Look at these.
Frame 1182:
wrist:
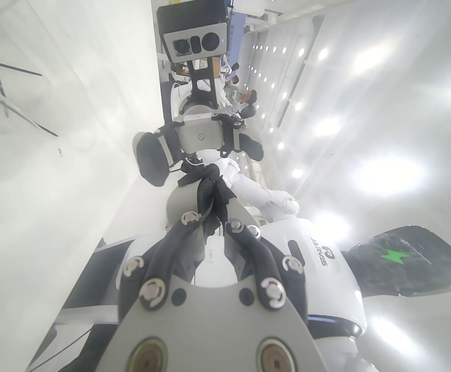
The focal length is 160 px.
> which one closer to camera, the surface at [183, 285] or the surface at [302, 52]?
Of the surface at [302, 52] and the surface at [183, 285], the one nearer the lens is the surface at [183, 285].
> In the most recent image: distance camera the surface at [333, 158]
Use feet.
Measured from the camera, the surface at [333, 158] is 14.6 feet away.
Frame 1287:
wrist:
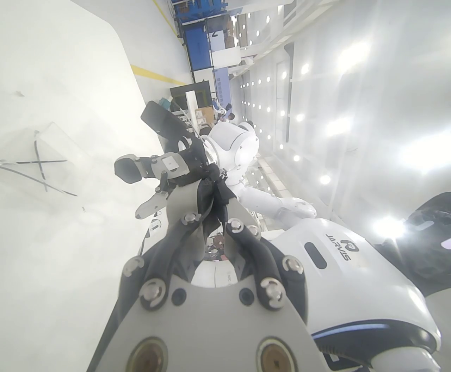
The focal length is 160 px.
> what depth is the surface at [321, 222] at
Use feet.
The distance between the lens and the surface at [321, 222] is 1.5 feet.
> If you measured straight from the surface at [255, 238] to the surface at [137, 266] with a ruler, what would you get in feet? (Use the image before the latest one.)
The vector from the surface at [255, 238] to the surface at [137, 266] has a length of 0.2 feet.
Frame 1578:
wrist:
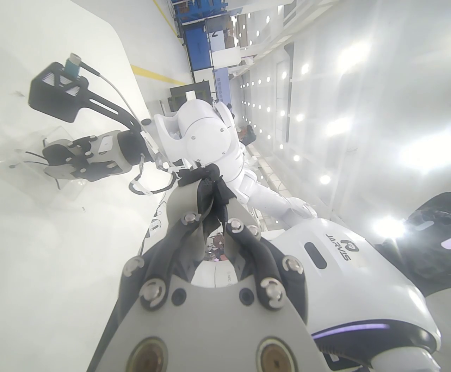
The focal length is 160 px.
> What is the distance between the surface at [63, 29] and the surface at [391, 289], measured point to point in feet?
The distance separating the surface at [63, 29] and the surface at [391, 289] is roughly 2.9 feet.
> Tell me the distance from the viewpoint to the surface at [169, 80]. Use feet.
The distance from the camera to the surface at [169, 80] is 11.1 feet.
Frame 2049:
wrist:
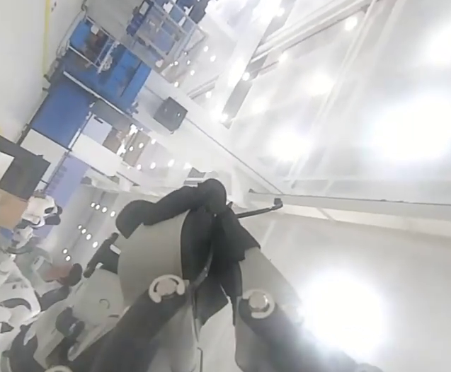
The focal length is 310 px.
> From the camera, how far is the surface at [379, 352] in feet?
Relative to the camera, the surface at [379, 352] sits at a depth of 13.4 feet.
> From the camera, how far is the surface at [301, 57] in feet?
The camera sees the surface at [301, 57] at a depth of 22.3 feet.
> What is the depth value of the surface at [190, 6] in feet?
The distance from the camera to the surface at [190, 6] is 18.8 feet.
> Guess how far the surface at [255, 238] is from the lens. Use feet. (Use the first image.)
Relative to the camera, the surface at [255, 238] sits at a depth of 0.3 feet.
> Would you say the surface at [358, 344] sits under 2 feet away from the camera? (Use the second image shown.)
Yes.
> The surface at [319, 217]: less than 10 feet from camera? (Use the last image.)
No.
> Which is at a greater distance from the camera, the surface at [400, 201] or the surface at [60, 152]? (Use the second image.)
Depth comparison of the surface at [400, 201] and the surface at [60, 152]: the farther is the surface at [400, 201].
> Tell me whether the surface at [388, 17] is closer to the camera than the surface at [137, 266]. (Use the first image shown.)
No.
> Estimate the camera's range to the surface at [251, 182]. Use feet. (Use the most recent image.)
The camera sees the surface at [251, 182] at a depth of 22.1 feet.
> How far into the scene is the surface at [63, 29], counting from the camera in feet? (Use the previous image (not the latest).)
The image puts the surface at [63, 29] at a depth of 1.1 feet.
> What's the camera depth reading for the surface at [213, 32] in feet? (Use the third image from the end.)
The distance from the camera to the surface at [213, 32] comes out to 16.0 feet.
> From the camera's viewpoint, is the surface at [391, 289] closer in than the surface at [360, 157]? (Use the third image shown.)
Yes.
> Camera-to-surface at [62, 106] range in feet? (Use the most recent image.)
The surface at [62, 106] sits 19.6 feet from the camera.
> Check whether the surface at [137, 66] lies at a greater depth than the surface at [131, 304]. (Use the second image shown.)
Yes.
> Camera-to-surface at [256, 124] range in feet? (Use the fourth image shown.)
The depth at the surface at [256, 124] is 23.1 feet.
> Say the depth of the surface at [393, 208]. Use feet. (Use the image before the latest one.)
The image puts the surface at [393, 208] at a depth of 12.0 feet.
